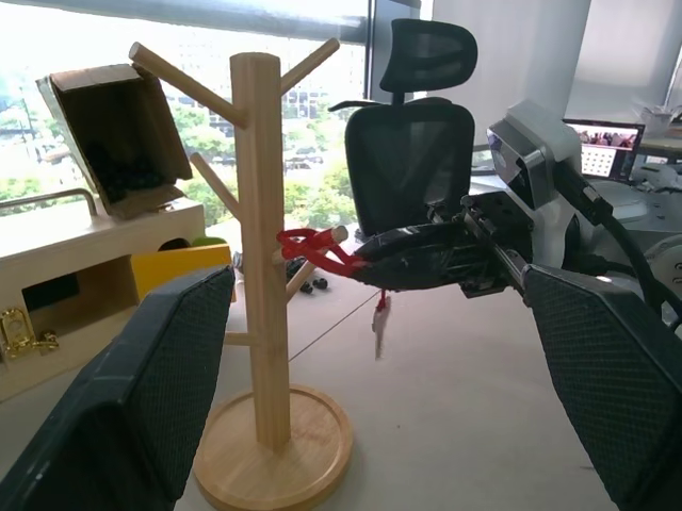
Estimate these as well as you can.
Question: Depth to the office chair at (410, 149), please.
Answer: roughly 42.1 inches

Question: Is the camera more than 40 inches away from the spot at pixel (90, 240)? Write 1 for yes and 0 for no.
Answer: 0

Question: camera to the spot at pixel (650, 340) distance pls
Answer: roughly 2.6 inches

Question: From the camera's point of view, is the spot at pixel (630, 320) or the spot at pixel (441, 279) farther away?
Answer: the spot at pixel (441, 279)

Question: Depth estimate for the spot at pixel (466, 226), please.
Answer: roughly 9.7 inches

Question: If I'm looking through this camera, how far away is the spot at pixel (541, 228)?
Answer: roughly 9.4 inches

